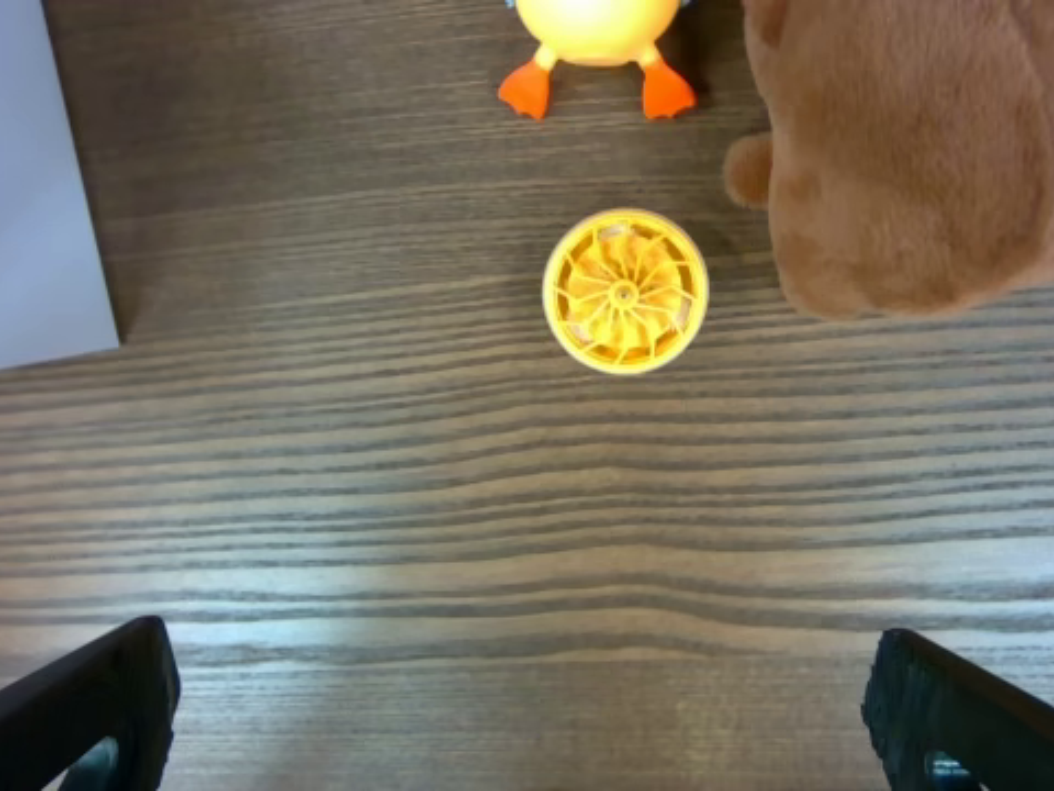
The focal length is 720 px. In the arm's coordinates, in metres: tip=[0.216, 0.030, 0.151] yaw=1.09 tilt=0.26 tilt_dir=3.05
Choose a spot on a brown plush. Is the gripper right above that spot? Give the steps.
Brown plush: at (958, 168)
Spot straight below the gripper: (582, 403)
Gap right in the image ≈ 0.085 m
Gap up in the image ≈ 0.073 m
Image right, in the arm's axes = (cos(yaw), sin(yaw)) = (cos(1.09), sin(1.09)) = (0.462, 0.887)
Image up, in the arm's axes = (-sin(yaw), cos(yaw)) = (-0.887, 0.462)
Move = gap right * image right + gap up * image up = 0.085 * (0.462, 0.887) + 0.073 * (-0.887, 0.462) = (-0.025, 0.109) m
Goal = tip + move = (0.216, 0.030) + (-0.025, 0.109) = (0.191, 0.139) m
Length of the move = sqrt((-0.025)^2 + 0.109^2) = 0.112 m
Lined up (within 0.02 m)? 0.112 >= 0.02, so no
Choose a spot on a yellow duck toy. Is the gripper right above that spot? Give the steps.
Yellow duck toy: at (591, 31)
Spot straight below the gripper: (582, 403)
Gap right in the image ≈ 0.003 m
Gap up in the image ≈ 0.114 m
Image right, in the arm's axes = (cos(yaw), sin(yaw)) = (cos(1.09), sin(1.09)) = (0.462, 0.887)
Image up, in the arm's axes = (-sin(yaw), cos(yaw)) = (-0.887, 0.462)
Move = gap right * image right + gap up * image up = 0.003 * (0.462, 0.887) + 0.114 * (-0.887, 0.462) = (-0.100, 0.055) m
Goal = tip + move = (0.216, 0.030) + (-0.100, 0.055) = (0.116, 0.085) m
Length of the move = sqrt((-0.100)^2 + 0.055^2) = 0.114 m
Lined up (within 0.02 m)? 0.114 >= 0.02, so no
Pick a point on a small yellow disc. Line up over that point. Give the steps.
Small yellow disc: at (624, 273)
Spot straight below the gripper: (582, 403)
Gap right in the image ≈ 0.014 m
Gap up in the image ≈ 0.047 m
Image right, in the arm's axes = (cos(yaw), sin(yaw)) = (cos(1.09), sin(1.09)) = (0.462, 0.887)
Image up, in the arm's axes = (-sin(yaw), cos(yaw)) = (-0.887, 0.462)
Move = gap right * image right + gap up * image up = 0.014 * (0.462, 0.887) + 0.047 * (-0.887, 0.462) = (-0.035, 0.034) m
Goal = tip + move = (0.216, 0.030) + (-0.035, 0.034) = (0.181, 0.064) m
Length of the move = sqrt((-0.035)^2 + 0.034^2) = 0.049 m
Already lined up (within 0.02 m)? 0.049 >= 0.02, so no
